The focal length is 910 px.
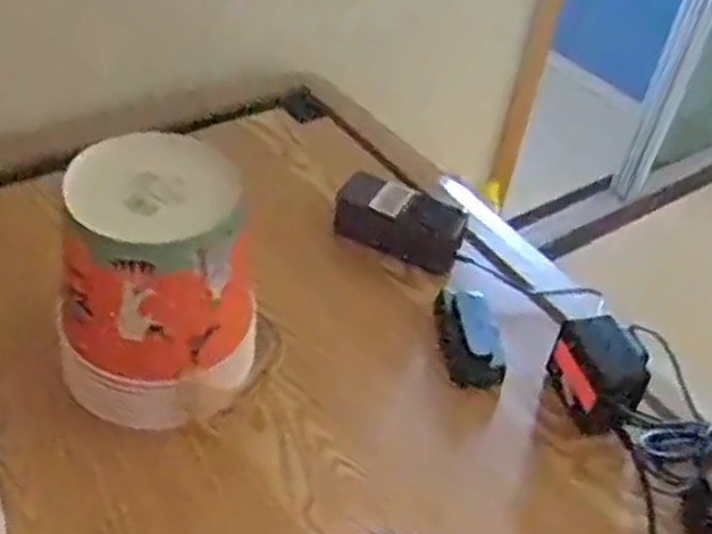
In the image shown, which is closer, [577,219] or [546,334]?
[546,334]

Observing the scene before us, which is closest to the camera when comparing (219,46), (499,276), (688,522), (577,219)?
(688,522)

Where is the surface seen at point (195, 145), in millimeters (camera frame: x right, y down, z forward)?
(-125, -94, 702)

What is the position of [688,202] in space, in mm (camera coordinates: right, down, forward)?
(923, -178, 2559)

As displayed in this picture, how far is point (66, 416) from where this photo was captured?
73.8 centimetres

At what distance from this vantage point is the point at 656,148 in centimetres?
237.5

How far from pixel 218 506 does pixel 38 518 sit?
0.439ft

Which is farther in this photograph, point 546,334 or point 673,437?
point 546,334

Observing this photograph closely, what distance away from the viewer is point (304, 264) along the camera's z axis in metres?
0.90

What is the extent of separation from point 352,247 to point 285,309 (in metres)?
0.12

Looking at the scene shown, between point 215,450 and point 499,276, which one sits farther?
point 499,276

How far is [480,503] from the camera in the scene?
725 mm

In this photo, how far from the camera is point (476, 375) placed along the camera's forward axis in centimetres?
79.9

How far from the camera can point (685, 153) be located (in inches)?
93.82

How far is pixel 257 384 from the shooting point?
0.78 m

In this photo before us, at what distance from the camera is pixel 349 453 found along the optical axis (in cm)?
74.4

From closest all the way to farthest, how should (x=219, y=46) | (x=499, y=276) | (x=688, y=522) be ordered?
(x=688, y=522), (x=499, y=276), (x=219, y=46)

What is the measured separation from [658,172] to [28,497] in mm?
2067

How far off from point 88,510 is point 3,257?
370 mm

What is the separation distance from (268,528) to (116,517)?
11.6 cm

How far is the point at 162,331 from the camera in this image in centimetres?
66.6

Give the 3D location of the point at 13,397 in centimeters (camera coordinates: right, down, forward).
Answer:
(-28.3, 10.7, 73.6)

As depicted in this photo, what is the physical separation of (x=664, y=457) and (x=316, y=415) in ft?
0.96
